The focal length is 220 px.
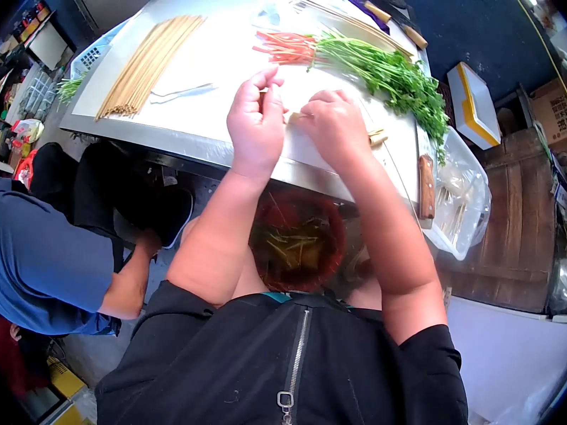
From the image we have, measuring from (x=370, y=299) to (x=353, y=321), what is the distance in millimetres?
214

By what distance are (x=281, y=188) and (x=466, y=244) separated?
600 millimetres

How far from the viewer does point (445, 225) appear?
558mm

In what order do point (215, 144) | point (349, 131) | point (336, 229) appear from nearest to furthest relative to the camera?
point (349, 131) → point (215, 144) → point (336, 229)

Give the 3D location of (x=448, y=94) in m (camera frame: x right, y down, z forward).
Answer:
(0.738, -0.523, 0.653)

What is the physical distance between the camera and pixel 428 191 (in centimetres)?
32.8

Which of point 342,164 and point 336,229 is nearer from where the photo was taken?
point 342,164

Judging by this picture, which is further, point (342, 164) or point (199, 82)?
point (199, 82)

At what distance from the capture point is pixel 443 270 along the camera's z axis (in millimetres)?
819

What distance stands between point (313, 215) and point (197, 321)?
443 millimetres

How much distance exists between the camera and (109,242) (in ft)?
0.876

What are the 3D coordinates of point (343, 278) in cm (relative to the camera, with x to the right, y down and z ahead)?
(23.7, 26.2, 81.6)

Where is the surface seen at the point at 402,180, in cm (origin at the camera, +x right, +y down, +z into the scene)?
(20.5, -5.4, 33.5)

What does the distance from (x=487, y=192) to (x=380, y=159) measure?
0.433 meters

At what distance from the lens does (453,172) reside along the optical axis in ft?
1.375

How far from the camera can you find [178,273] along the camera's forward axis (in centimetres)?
25.6

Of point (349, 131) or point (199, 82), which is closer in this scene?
point (349, 131)

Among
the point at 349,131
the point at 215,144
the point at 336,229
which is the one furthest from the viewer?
the point at 336,229

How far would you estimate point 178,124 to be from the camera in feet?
1.021

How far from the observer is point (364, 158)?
0.833 feet

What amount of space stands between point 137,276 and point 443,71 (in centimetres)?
134.8

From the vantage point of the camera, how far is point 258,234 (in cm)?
57.6

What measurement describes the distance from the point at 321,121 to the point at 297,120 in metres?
0.068
